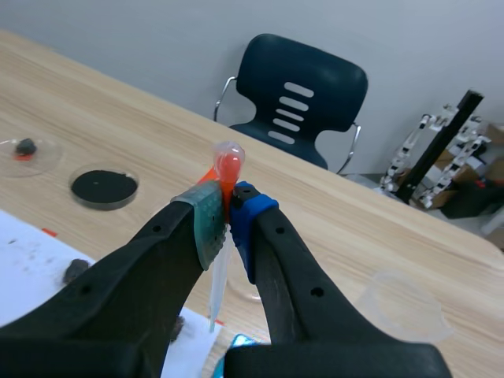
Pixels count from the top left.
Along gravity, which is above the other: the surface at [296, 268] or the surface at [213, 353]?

surface at [296, 268]

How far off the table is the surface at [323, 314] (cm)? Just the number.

27.4

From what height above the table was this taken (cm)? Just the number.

32.6

